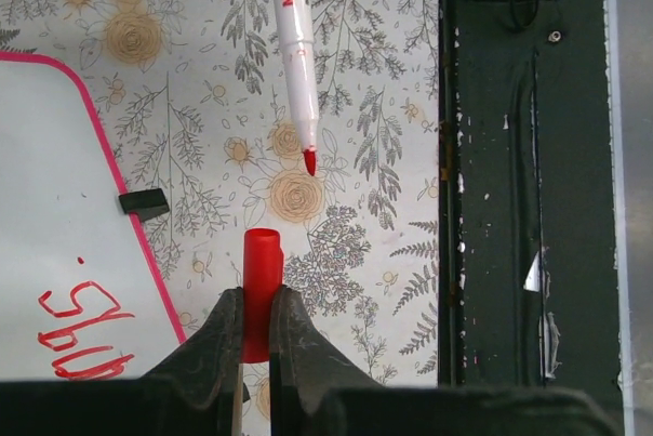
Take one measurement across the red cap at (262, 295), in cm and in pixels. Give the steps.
Real size: about 3.8 cm
Endpoints: (262, 362), (264, 229)
Apparent size = sqrt((264 - 262)^2 + (362 - 229)^2) = 133 px
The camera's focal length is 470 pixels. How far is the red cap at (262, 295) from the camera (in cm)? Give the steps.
Distance from the camera = focal length * real size / apparent size = 470 * 3.8 / 133 = 13.4 cm
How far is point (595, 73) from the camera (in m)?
0.357
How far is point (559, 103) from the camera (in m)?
0.355
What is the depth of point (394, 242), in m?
0.348
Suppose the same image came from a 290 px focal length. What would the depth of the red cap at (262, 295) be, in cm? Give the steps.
Distance from the camera = focal length * real size / apparent size = 290 * 3.8 / 133 = 8.3 cm
